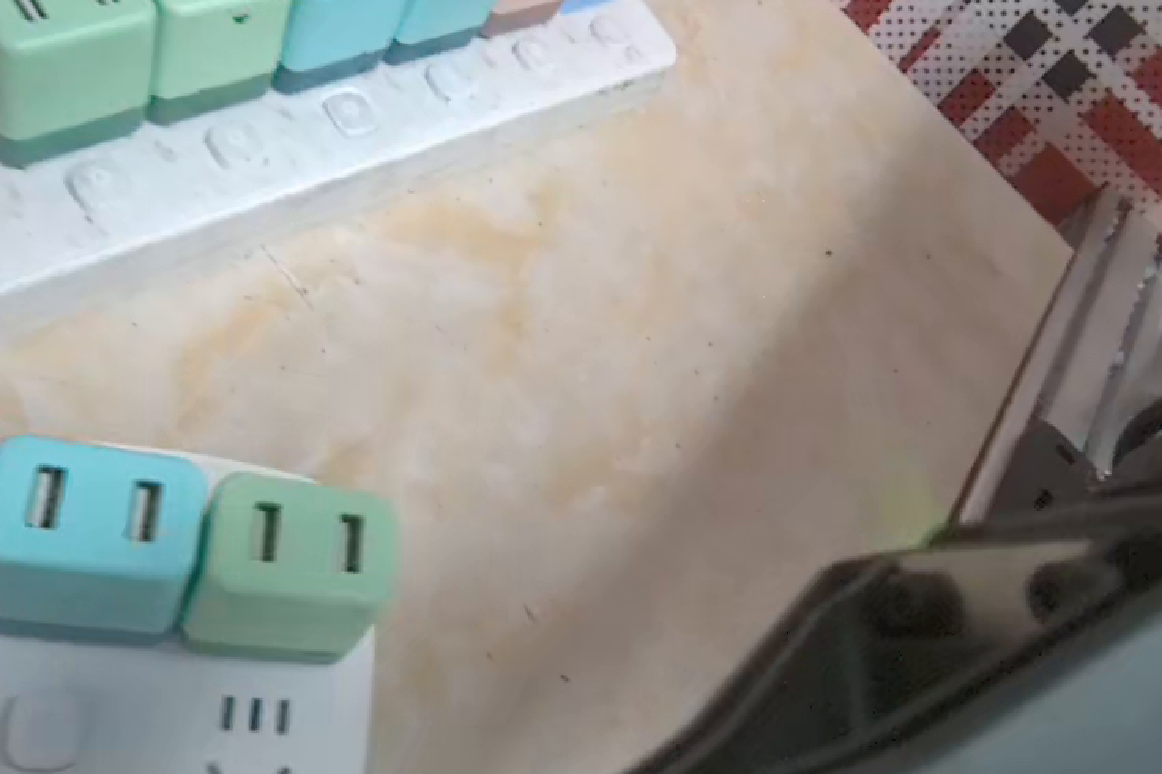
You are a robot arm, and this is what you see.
Prompt: Keeping the teal cube located at x=81, y=538 where it is, which way must the green cube located at x=294, y=561 be moved to reach it, right or left?
A) right
B) left
Response: B)

Prompt: I'm curious, is the green cube located at x=294, y=561 wider than 0.03 m?
A) No
B) Yes
Response: B)

Prompt: If the bare three-pin socket located at x=251, y=743 were slid to the teal cube located at x=81, y=538, which way would it move in the image, down or up?
A) down
B) up
Response: B)

Prompt: in the picture, is the green cube located at x=294, y=561 down or up relative to the bare three-pin socket located at x=251, y=743?
A) up
B) down
Response: A)

Prompt: Taking the small white socket block located at x=133, y=759 as the starting point, is the teal cube located at x=81, y=538 up or down in the frame?
A) up
B) down
Response: A)

